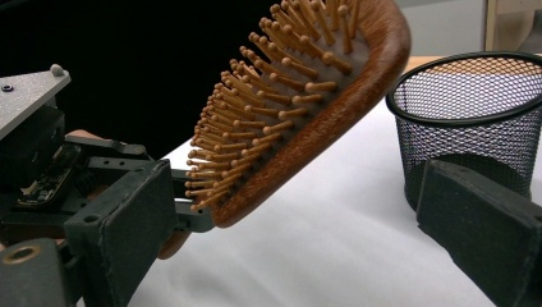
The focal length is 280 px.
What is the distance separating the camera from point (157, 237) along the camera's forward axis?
8.3 cm

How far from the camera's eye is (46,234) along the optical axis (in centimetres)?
15.6

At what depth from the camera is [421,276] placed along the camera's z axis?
189mm

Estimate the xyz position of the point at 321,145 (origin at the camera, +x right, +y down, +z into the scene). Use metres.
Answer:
(0.019, -0.003, 0.100)

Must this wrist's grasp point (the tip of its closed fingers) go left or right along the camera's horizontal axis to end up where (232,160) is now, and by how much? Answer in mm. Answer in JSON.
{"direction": "left", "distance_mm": 27}

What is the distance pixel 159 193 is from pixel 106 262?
0.087 feet

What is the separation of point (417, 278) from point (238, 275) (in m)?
0.141

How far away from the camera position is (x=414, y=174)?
205 mm

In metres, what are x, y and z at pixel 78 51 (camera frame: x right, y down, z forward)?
(-0.684, -0.366, 0.984)

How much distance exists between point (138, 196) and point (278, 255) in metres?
0.193

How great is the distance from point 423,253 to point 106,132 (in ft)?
3.975

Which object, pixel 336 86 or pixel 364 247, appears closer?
pixel 336 86

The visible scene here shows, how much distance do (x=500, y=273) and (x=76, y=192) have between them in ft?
0.684

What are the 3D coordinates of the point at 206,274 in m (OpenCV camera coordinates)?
(-0.059, 0.112, 0.256)

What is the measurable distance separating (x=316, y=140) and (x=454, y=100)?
0.170 m

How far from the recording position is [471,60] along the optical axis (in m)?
0.199

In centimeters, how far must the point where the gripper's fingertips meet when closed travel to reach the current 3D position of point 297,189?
19.3

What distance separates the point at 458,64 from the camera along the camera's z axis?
0.205m

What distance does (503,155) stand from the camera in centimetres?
16.7

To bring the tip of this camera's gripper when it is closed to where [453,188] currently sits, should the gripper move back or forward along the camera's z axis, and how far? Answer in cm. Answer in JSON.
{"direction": "back", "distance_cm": 3.3}

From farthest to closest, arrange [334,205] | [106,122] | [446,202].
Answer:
[106,122] → [334,205] → [446,202]

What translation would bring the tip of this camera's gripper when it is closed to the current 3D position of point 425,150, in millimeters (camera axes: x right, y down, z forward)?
(93, -11, 70)

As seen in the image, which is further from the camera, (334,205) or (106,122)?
(106,122)

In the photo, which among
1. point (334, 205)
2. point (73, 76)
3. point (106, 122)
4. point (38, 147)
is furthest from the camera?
point (106, 122)

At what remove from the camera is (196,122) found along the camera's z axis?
1.363 m

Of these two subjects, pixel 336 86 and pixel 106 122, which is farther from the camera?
pixel 106 122

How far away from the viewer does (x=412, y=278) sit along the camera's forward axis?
0.190 metres
